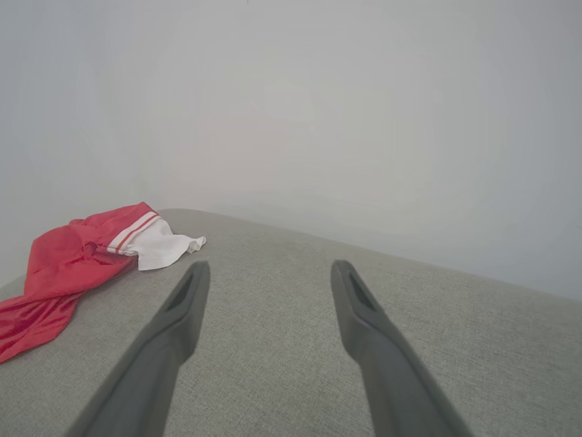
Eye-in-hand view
Tell me the distance from the camera to the garment at pixel (63, 272).

About 13.9 inches

Tell me the distance from the camera to the surface at (342, 278).

About 3.8 inches

Tell me the distance from the camera to the surface at (63, 148).

About 32.6 inches

Tell me the distance from the camera to the surface at (103, 239).

About 14.6 inches

Tell me the distance from the camera to the surface at (359, 181).

About 21.3 inches

Tell me the distance from the camera to the surface at (377, 135).

About 19.4 inches

